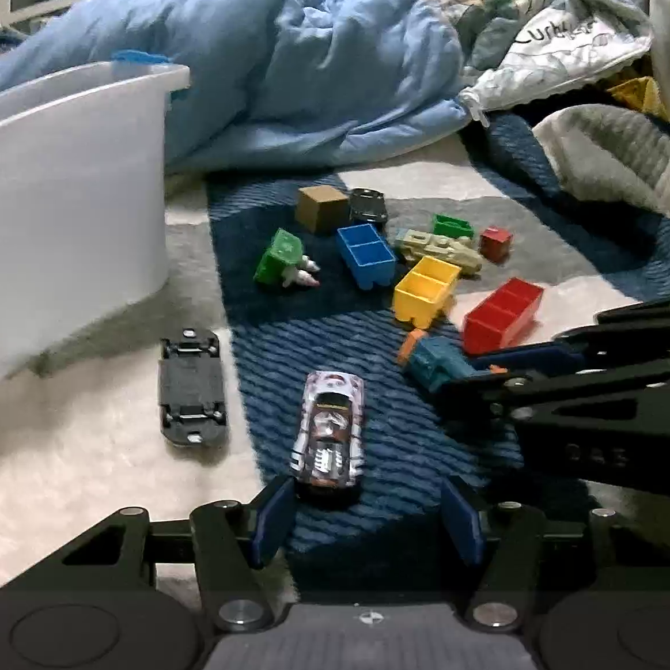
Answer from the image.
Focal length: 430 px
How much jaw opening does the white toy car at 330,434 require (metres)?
0.026m
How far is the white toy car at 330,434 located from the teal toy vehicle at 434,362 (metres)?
0.063m
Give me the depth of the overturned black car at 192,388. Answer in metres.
0.178m
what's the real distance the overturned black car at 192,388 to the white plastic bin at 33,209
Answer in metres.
0.118m
